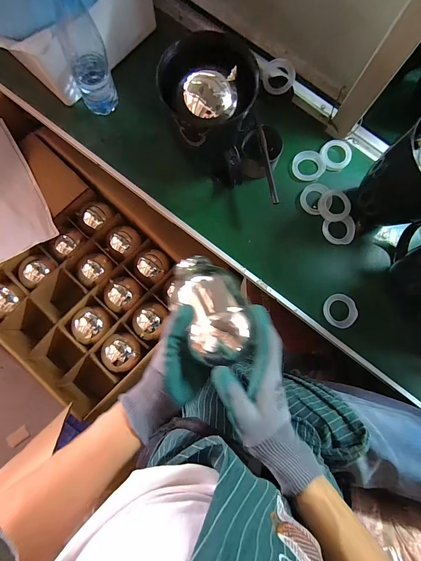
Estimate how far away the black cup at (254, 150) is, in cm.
51.7
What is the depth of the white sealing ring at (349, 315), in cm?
51.1
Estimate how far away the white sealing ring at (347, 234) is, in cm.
52.8
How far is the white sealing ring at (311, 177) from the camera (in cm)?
54.3
